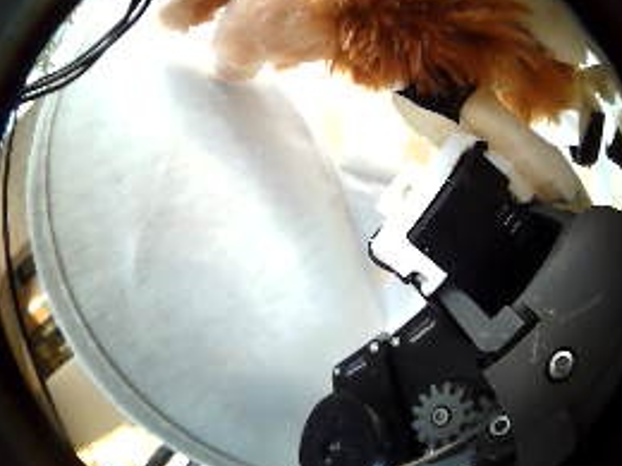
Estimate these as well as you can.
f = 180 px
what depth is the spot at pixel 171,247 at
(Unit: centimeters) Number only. 4.6
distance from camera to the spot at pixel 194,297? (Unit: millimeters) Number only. 49
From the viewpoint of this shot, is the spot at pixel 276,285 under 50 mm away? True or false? False.
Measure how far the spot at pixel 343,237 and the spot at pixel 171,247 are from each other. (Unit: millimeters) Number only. 99
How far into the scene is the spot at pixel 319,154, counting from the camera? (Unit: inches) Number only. 4.9
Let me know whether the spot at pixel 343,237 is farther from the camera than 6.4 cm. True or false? True.
